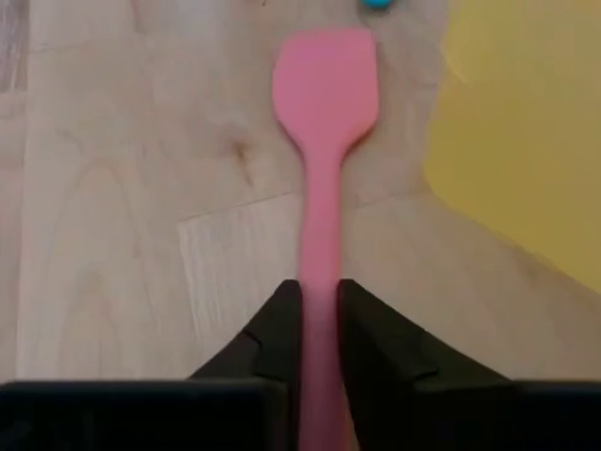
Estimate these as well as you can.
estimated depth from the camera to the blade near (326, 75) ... 12.9 cm
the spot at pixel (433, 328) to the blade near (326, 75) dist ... 8.1 cm
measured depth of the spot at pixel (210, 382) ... 3.5 cm
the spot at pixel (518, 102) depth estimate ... 13.3 cm
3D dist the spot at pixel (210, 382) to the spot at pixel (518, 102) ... 13.5 cm
